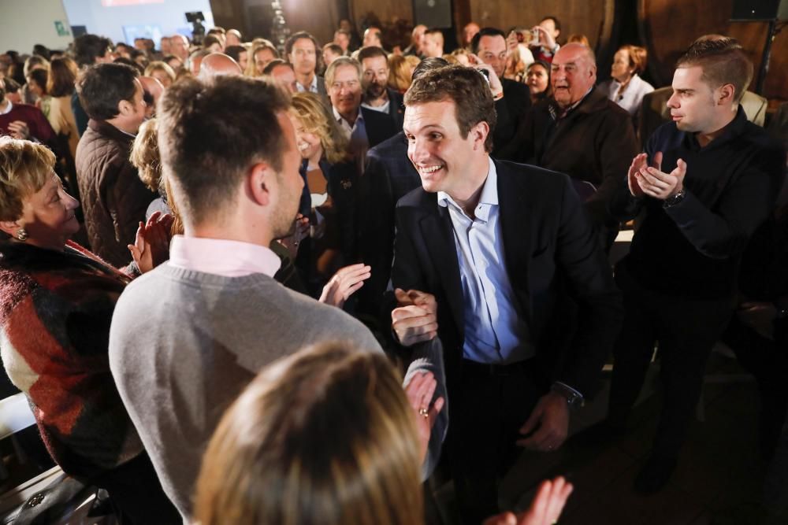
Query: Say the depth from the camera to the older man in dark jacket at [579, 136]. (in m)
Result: 2.57 metres.
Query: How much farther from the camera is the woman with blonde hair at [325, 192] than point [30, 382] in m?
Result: 1.12 metres.
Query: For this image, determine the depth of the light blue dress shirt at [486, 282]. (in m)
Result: 1.65 metres.
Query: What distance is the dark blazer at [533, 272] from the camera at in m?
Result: 1.61 metres.
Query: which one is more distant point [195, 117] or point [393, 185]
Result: Point [393, 185].
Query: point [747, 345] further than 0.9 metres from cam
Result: Yes.
